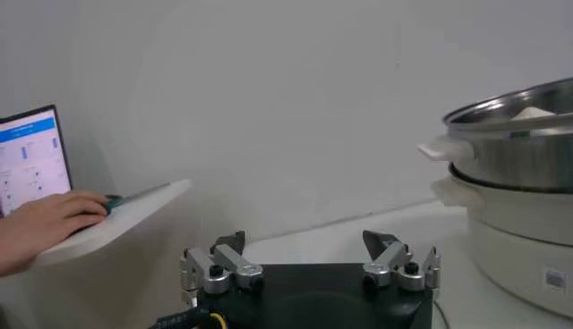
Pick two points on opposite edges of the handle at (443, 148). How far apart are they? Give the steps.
Actual size: about 7.0 cm
Edges: (418, 148), (473, 148)
Apparent size = 473 - 418 = 55 px
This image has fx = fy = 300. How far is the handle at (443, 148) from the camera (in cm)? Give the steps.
Distance = focal length * actual size / apparent size = 300 * 7.0 / 55 = 38.2 cm
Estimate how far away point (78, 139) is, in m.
0.776
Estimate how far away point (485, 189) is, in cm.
32.8
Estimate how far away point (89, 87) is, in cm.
74.4
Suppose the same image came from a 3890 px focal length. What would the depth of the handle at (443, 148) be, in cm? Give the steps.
Distance = focal length * actual size / apparent size = 3890 * 7.0 / 55 = 495.1 cm
